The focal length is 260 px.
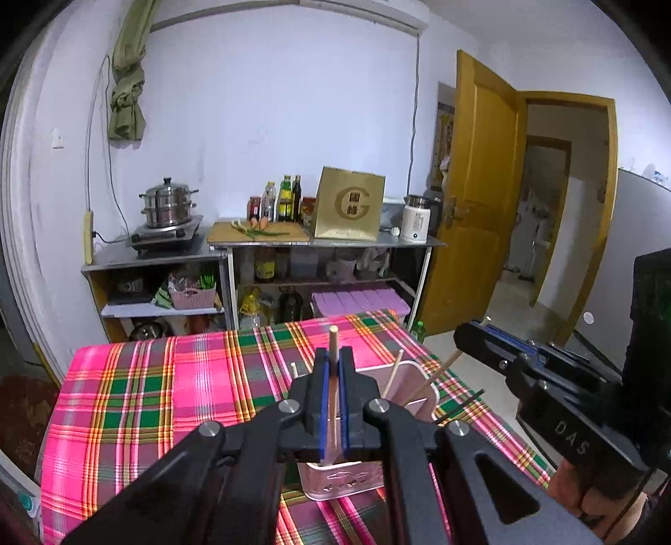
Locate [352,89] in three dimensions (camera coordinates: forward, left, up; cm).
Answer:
(119.9, -12.4, 118.2)

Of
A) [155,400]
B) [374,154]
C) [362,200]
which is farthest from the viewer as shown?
[374,154]

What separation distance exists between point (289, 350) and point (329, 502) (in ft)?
1.000

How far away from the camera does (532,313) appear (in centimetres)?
220.5

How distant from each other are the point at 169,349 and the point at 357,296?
3.894 ft

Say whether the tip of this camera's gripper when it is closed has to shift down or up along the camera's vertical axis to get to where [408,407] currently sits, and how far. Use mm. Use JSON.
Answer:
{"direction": "down", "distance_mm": 96}

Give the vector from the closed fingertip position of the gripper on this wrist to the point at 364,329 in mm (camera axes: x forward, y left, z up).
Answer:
(449, -73, -60)

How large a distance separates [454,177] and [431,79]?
819 millimetres

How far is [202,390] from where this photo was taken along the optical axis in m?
0.366

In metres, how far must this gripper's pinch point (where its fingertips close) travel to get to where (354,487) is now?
0.235

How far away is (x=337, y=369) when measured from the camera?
0.362ft

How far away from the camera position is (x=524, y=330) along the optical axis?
1891 mm

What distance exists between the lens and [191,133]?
1062 millimetres

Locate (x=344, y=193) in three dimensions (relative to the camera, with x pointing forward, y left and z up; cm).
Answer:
(104.3, -5.4, 40.1)

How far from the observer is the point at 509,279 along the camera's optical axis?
304.8cm

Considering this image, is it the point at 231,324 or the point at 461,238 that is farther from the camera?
the point at 461,238

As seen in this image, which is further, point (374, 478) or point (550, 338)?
point (550, 338)

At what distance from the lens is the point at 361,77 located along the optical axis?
3.831 feet

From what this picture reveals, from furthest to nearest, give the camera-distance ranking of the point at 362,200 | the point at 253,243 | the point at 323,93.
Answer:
the point at 323,93 → the point at 362,200 → the point at 253,243

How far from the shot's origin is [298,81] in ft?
3.621

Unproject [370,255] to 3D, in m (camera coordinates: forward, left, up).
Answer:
(1.537, -0.228, 0.193)

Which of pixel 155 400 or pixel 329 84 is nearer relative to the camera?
pixel 155 400

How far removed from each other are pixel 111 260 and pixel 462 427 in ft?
4.173

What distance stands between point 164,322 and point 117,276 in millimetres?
395

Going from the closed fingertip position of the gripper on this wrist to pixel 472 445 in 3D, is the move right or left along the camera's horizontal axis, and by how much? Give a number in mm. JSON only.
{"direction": "right", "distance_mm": 40}

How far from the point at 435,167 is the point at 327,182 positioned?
0.991 m

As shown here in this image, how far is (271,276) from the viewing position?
1432mm
